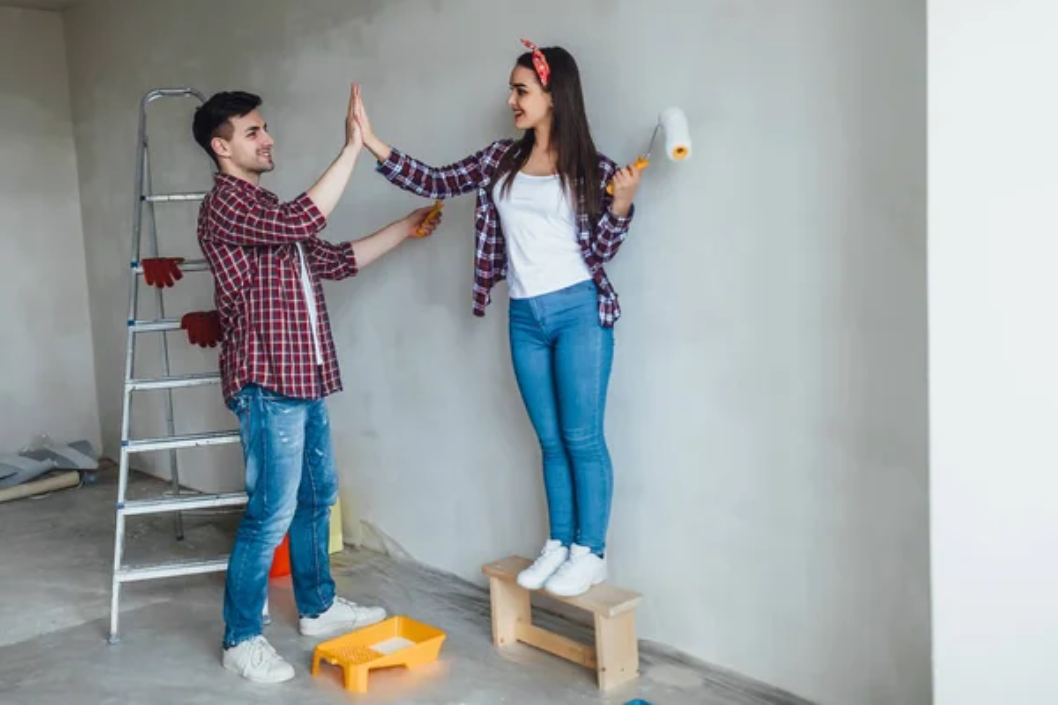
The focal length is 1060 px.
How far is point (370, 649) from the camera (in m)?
3.072
